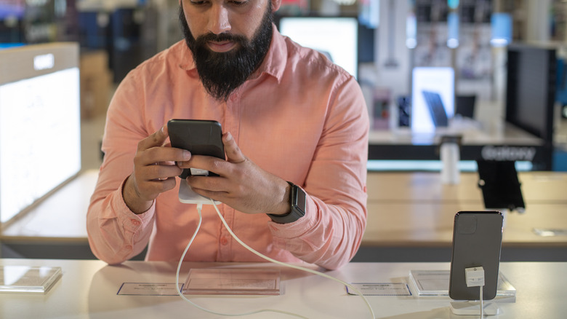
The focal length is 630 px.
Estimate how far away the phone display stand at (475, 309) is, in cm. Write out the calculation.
Opposite edges: (449, 307), (499, 309)
Real size parallel to the image plane ≈ 9.4 cm
Size in the image = √((499 − 449)² + (309 − 307)²) = 50 px
Depth = focal length × real size ÷ size in the image = 630 × 9.4 ÷ 50 = 118.4 cm
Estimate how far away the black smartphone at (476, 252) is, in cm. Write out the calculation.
Opposite edges: (479, 211), (472, 300)
Real size parallel to the image plane ≈ 16.6 cm
Size in the image = √((479 − 472)² + (300 − 211)²) = 89 px
Depth = focal length × real size ÷ size in the image = 630 × 16.6 ÷ 89 = 117.5 cm
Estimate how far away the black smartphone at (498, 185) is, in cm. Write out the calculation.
Opposite edges: (501, 160), (501, 209)
Real size parallel to the image plane ≈ 14.4 cm
Size in the image = 209 − 160 = 49 px
Depth = focal length × real size ÷ size in the image = 630 × 14.4 ÷ 49 = 185.1 cm
